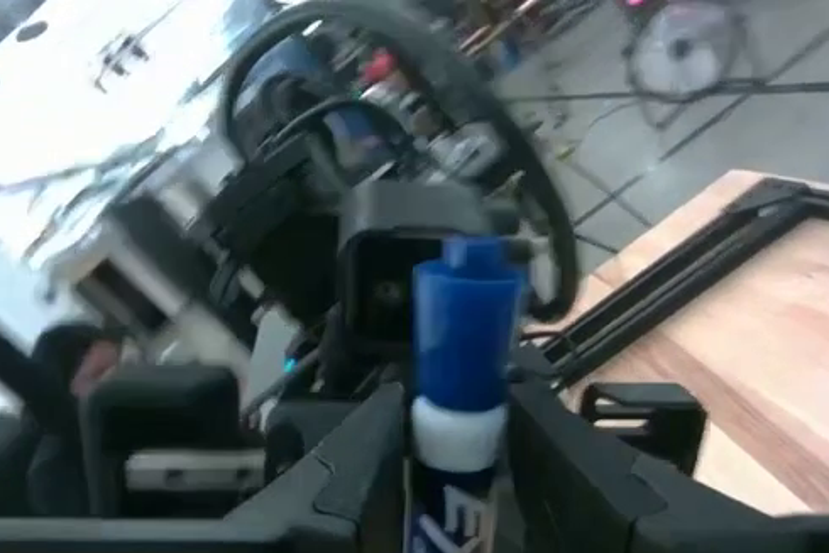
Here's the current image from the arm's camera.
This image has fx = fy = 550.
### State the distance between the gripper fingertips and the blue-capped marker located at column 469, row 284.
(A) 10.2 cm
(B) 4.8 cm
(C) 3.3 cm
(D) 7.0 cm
(C)

